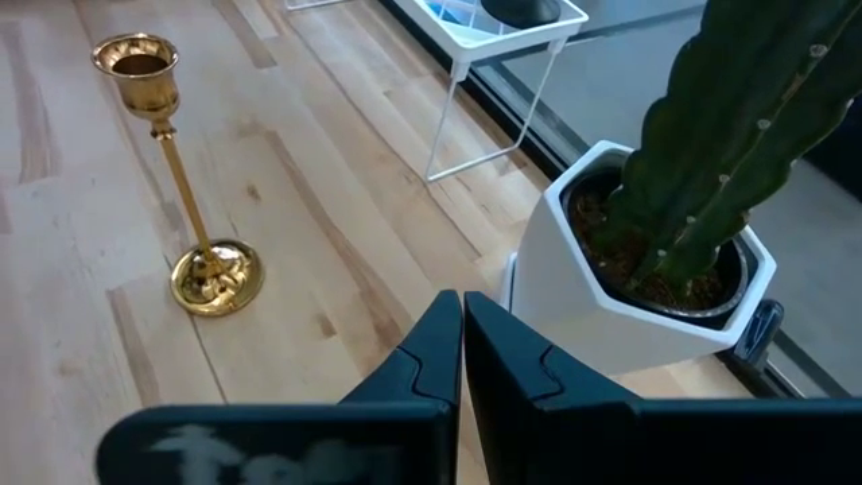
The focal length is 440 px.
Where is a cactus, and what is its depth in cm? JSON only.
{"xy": [764, 85], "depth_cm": 16.5}
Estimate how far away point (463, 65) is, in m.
0.322
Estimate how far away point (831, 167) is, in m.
1.988
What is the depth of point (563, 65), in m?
2.183
